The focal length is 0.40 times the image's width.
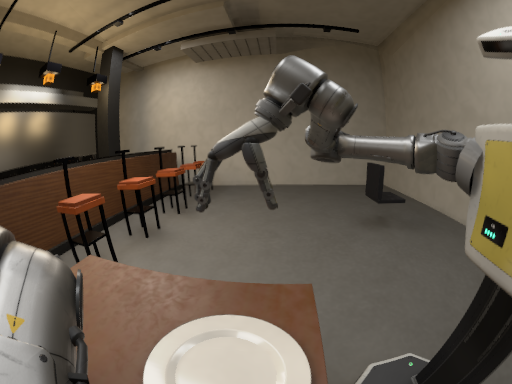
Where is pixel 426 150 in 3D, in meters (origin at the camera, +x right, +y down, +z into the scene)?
(0.400, -0.097, 0.349)

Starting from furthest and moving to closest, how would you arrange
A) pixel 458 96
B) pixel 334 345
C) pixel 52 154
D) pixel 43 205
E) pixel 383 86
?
pixel 383 86, pixel 52 154, pixel 458 96, pixel 43 205, pixel 334 345

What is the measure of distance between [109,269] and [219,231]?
7.167 ft

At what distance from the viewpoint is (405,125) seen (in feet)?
12.698

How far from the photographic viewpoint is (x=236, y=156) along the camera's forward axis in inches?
221.32

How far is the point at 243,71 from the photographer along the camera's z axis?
5022 mm

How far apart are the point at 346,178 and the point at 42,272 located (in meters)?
6.011

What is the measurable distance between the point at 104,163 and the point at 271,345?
3573 millimetres

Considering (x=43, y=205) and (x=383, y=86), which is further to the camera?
(x=383, y=86)

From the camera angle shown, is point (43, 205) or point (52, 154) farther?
point (52, 154)

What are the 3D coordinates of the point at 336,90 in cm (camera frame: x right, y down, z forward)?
(11.8, -14.9, 25.5)

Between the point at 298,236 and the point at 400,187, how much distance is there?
3807 millimetres

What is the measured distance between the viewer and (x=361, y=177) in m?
5.341

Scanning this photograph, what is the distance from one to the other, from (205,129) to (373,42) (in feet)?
19.007

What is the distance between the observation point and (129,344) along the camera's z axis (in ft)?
0.872

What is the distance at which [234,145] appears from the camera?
0.298 meters

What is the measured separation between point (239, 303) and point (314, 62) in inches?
238.60

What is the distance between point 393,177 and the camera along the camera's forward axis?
4699mm

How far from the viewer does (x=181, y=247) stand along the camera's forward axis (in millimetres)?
2216

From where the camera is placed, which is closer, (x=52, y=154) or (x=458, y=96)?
(x=458, y=96)

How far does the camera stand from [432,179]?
3026mm

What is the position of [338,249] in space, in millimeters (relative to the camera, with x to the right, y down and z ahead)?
(916, 638, 2057)

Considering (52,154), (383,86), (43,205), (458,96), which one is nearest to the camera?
(43,205)
